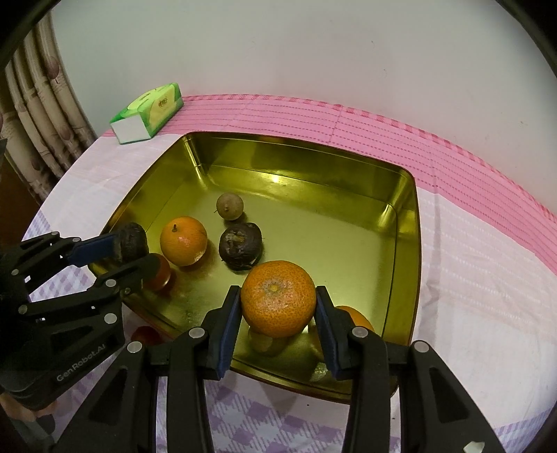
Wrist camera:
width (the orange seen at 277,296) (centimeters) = 3.7
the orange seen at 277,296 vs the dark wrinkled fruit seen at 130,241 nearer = orange
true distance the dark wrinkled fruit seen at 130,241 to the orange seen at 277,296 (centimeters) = 10.8
